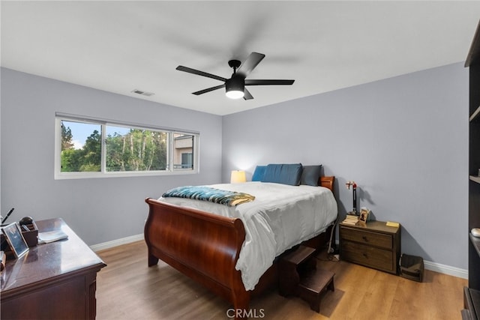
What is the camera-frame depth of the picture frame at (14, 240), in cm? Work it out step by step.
Edge pixels: (8, 224), (23, 256)
Actual size across the line of sight ≈ 17.7 cm
Apparent size = √((23 - 8)² + (256 - 224)²) = 35 px
Focal length ≈ 220 px
Depth = focal length · actual size / apparent size = 220 · 17.7 / 35 = 111.3 cm
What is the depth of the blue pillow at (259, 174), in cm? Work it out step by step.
Edge pixels: (260, 165), (256, 181)
Actual size across the line of sight ≈ 29.9 cm
Apparent size = √((260 - 256)² + (181 - 165)²) = 16 px
Depth = focal length · actual size / apparent size = 220 · 29.9 / 16 = 411.1 cm
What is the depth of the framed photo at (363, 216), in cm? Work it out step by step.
Edge pixels: (366, 208), (362, 222)
Actual size across the line of sight ≈ 19.0 cm
Apparent size = √((366 - 362)² + (222 - 208)²) = 15 px
Depth = focal length · actual size / apparent size = 220 · 19.0 / 15 = 278.7 cm
